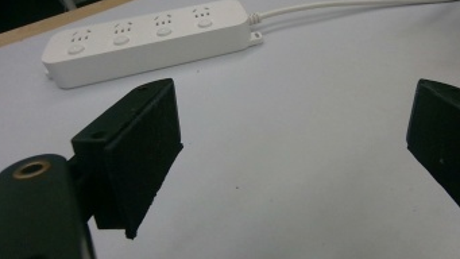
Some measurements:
> how long the power strip in real life
About 20 cm.
> depth from camera for the power strip
Its depth is about 29 cm.
